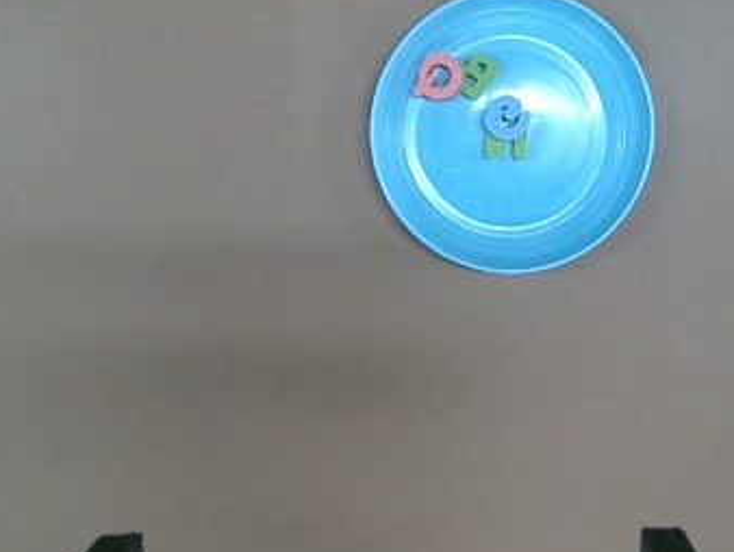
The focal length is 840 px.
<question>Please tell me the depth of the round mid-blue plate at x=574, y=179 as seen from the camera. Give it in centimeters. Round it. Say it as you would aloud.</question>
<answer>Fifty-nine centimetres.</answer>
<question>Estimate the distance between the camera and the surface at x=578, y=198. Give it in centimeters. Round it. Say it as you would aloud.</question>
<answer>Fifty-nine centimetres.</answer>
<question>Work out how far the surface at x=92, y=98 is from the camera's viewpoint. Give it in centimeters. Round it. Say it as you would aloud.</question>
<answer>Sixty-three centimetres.</answer>
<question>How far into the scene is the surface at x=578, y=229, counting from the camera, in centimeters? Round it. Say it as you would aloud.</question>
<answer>Fifty-eight centimetres.</answer>
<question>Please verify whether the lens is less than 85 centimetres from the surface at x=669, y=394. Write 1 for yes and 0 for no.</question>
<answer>1</answer>
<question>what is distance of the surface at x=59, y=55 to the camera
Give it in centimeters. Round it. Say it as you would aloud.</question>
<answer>Sixty-three centimetres.</answer>
